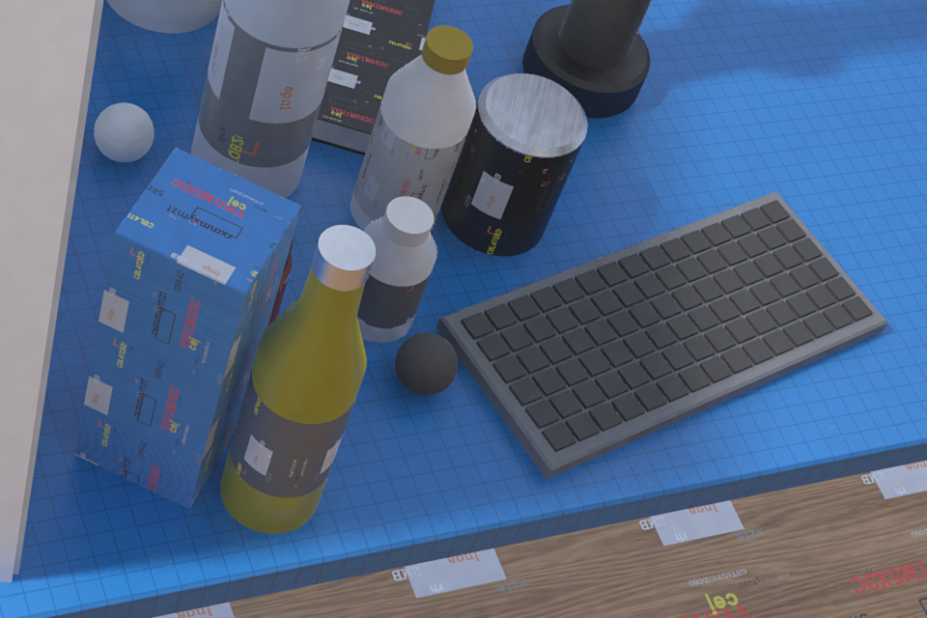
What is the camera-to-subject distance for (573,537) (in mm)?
2382

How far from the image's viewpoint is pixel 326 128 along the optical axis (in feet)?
4.46

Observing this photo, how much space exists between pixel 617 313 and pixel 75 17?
2.024 feet

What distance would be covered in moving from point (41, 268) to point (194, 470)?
0.27m

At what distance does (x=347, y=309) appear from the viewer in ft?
3.37

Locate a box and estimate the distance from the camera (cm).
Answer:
(182, 324), 104.0 cm

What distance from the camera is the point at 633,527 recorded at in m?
2.41

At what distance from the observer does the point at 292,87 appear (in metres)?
1.23

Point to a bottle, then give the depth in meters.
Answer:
(300, 392), 1.057 meters

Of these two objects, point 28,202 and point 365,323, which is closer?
point 28,202

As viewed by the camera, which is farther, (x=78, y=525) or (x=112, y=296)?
(x=78, y=525)

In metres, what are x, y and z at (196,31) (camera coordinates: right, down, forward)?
(-0.190, -0.198, 1.405)

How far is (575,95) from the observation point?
1.43 meters

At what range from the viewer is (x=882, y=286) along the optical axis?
1419mm

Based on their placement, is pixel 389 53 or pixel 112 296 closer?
pixel 112 296

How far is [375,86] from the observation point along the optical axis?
1.38 meters

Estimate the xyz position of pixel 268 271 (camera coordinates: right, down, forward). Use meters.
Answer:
(-0.103, -0.020, 1.044)

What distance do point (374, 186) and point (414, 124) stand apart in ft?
0.24

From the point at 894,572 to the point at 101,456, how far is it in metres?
1.54
